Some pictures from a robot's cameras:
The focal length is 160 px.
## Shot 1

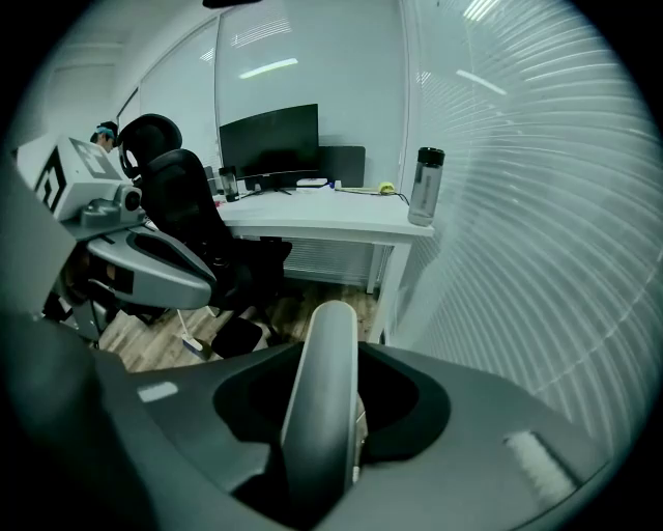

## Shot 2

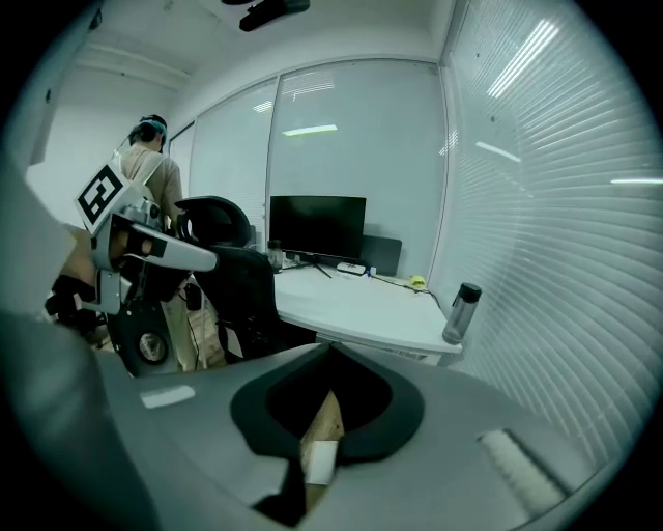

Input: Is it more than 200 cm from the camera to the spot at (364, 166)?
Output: no
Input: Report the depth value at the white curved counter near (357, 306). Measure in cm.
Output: 59.1
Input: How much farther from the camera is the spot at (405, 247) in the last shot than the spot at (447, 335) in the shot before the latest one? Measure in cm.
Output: 57.3
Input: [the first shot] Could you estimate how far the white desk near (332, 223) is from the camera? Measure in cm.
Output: 42.6
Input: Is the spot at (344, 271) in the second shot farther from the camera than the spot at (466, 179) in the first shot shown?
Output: yes
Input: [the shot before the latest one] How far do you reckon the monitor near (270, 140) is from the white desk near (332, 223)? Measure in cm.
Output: 70.1
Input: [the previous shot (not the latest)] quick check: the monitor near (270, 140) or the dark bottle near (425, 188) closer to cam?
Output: dark bottle
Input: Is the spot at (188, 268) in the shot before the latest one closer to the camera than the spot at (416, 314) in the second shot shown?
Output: yes
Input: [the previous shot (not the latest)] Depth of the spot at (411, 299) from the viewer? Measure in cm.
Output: 64.5
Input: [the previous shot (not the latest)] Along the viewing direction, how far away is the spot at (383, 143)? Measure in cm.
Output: 71.9
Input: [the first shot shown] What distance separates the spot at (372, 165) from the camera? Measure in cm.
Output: 80.0
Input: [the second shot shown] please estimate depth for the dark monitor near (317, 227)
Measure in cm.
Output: 90.6
